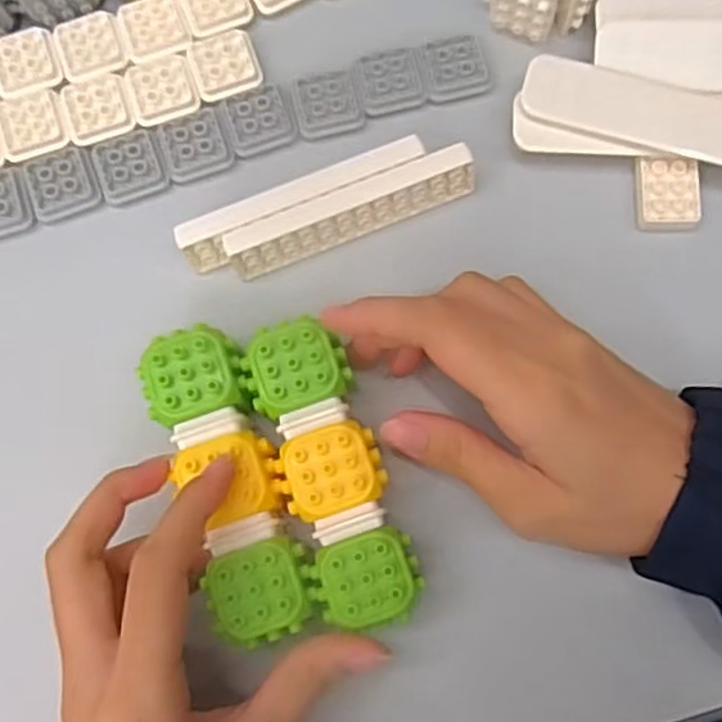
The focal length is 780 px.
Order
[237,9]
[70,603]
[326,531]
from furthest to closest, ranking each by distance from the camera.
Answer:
[237,9] > [326,531] > [70,603]

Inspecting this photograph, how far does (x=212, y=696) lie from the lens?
29.4cm

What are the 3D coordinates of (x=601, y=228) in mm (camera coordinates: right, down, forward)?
(103, -55, 327)

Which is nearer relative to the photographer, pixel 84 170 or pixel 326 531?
pixel 326 531

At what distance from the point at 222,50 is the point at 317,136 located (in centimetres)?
5.4

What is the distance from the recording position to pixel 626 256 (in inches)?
12.72

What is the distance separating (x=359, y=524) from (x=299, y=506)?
22mm

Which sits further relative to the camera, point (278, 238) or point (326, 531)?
point (278, 238)

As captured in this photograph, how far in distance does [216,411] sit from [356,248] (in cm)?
9.2

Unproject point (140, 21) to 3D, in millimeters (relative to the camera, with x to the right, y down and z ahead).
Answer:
(-91, -142, 347)

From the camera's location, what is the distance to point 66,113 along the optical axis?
1.116 feet

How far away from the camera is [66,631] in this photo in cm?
24.6

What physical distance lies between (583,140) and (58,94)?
219 mm

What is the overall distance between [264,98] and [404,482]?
0.170 meters

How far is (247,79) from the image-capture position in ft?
1.112

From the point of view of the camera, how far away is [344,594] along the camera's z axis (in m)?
0.263

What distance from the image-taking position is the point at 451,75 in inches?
13.08

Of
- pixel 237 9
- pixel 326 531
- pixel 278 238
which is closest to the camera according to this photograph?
pixel 326 531

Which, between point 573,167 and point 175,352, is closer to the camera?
point 175,352

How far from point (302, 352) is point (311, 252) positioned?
5.6 centimetres

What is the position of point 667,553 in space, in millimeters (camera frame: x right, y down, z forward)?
(102, 64, 248)

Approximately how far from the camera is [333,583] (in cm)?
26.5

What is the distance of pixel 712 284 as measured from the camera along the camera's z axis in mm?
317
